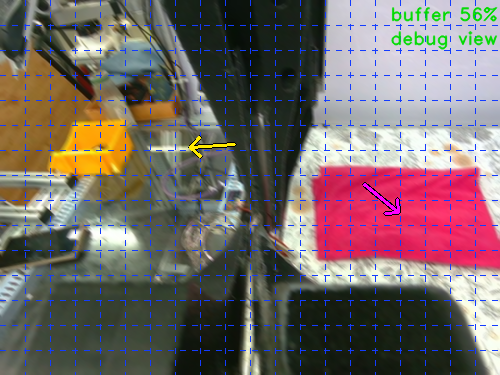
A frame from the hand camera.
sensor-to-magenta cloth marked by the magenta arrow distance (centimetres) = 54.6
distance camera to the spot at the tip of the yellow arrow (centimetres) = 77.8
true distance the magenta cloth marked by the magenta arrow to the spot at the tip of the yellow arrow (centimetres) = 50.1
